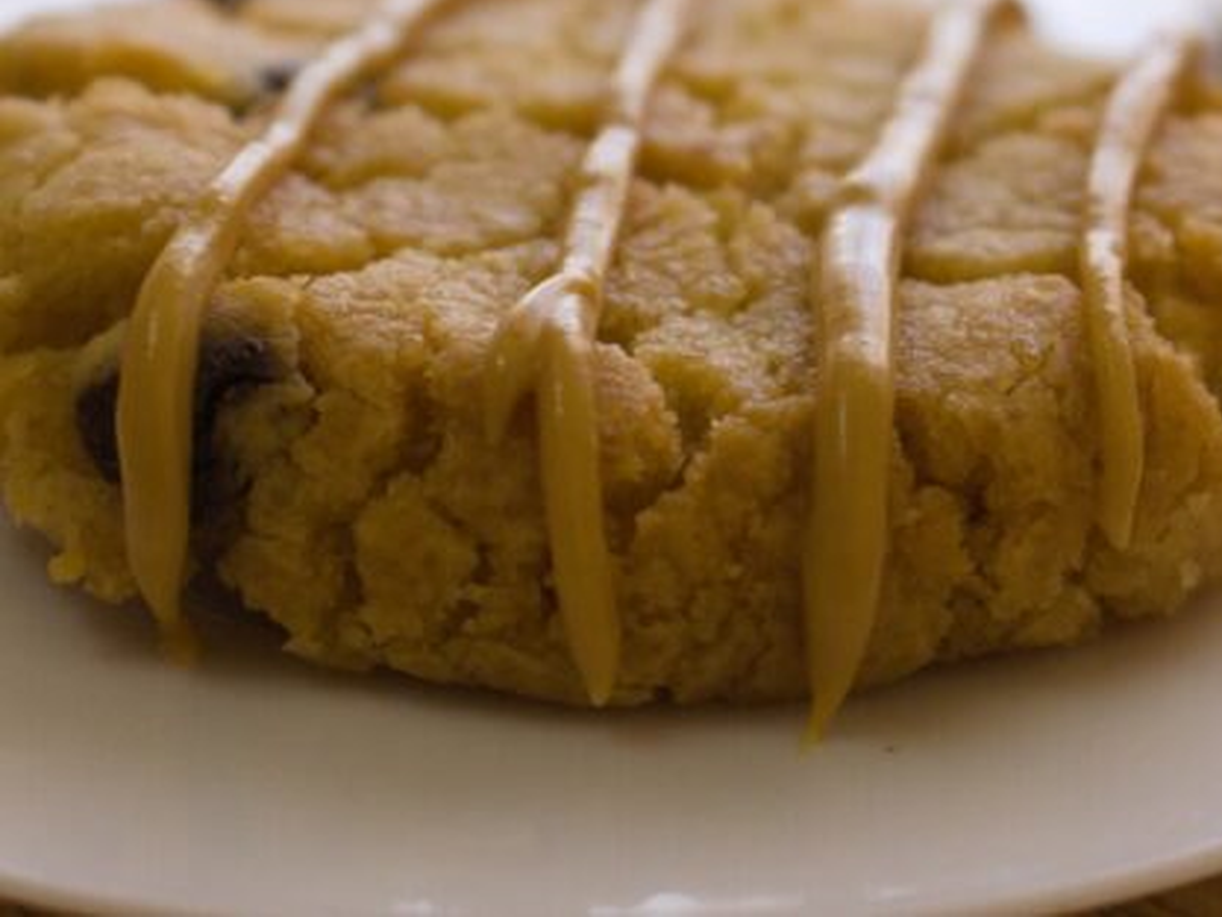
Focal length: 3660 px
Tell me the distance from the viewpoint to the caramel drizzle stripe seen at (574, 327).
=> 0.195 metres
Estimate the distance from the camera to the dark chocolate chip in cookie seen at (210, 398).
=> 0.196 metres
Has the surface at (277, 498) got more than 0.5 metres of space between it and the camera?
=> No
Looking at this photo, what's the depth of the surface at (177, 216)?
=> 0.204 metres
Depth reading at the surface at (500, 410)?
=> 0.193 metres
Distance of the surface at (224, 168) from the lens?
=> 0.207 metres
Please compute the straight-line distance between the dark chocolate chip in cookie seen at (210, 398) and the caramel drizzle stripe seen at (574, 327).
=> 0.020 metres
